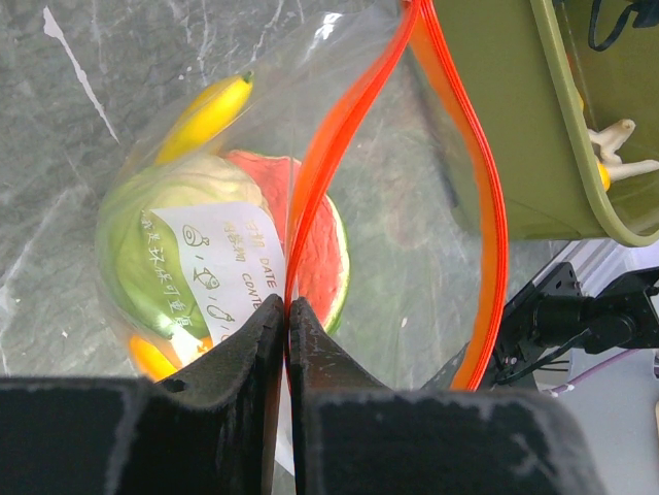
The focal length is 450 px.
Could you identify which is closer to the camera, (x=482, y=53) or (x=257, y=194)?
(x=257, y=194)

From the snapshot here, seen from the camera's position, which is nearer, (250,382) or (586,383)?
(250,382)

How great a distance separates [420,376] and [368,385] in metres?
0.411

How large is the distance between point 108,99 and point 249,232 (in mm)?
199

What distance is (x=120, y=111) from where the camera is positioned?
1.044 ft

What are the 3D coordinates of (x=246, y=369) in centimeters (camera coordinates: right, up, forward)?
(-1.6, -2.3, 8.2)

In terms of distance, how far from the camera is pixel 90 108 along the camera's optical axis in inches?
12.06

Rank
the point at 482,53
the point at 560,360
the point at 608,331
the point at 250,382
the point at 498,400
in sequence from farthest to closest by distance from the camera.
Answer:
1. the point at 560,360
2. the point at 608,331
3. the point at 482,53
4. the point at 250,382
5. the point at 498,400

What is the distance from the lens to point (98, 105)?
0.310 meters

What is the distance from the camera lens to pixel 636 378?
0.728 m

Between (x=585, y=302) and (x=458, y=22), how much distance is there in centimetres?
33.8

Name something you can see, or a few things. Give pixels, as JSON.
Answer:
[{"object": "zipper", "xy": [332, 144]}]

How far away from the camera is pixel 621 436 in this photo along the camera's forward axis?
68.8 cm

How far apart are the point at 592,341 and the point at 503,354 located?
9.4cm

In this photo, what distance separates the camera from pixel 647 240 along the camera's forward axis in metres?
0.388

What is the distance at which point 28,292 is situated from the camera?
0.907 ft

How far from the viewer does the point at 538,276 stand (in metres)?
0.598

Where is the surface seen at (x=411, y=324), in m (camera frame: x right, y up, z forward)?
(0.084, -0.079, 0.463)
